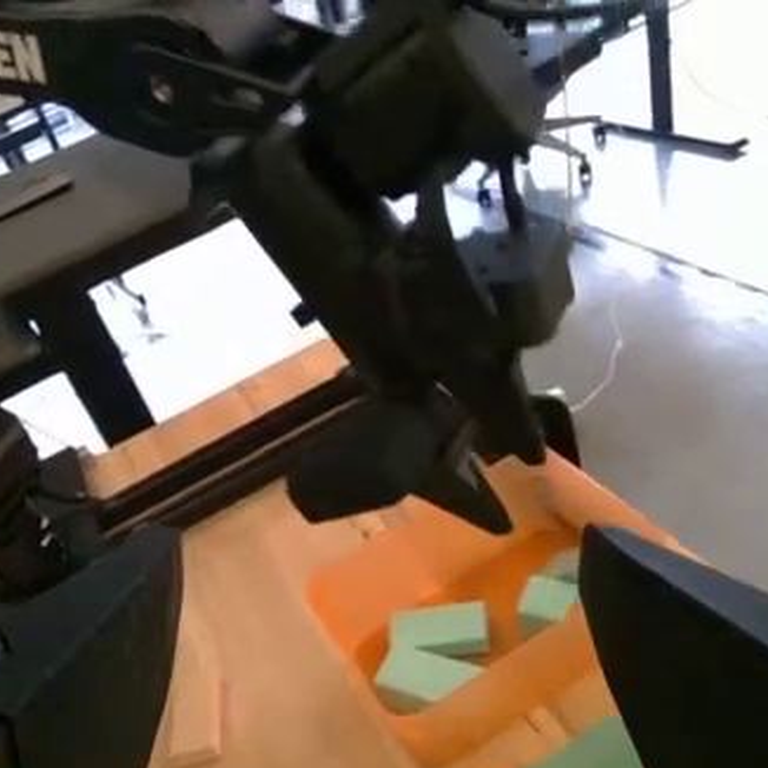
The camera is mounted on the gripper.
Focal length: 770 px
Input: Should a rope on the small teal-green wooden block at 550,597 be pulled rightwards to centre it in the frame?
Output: no
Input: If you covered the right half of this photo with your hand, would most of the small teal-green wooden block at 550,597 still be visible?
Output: no
